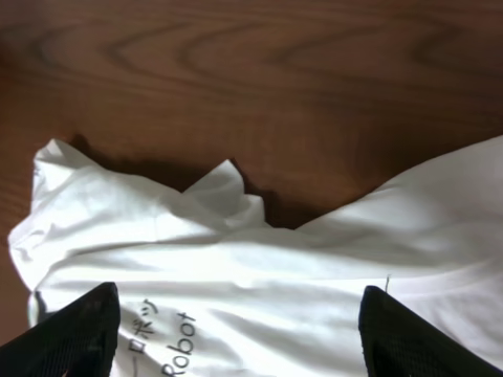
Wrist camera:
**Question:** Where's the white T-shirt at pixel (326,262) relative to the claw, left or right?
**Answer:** Right

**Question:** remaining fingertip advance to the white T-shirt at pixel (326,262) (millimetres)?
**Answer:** 129 mm

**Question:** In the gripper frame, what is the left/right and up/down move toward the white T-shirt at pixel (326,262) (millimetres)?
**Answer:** Right 62 mm / down 80 mm

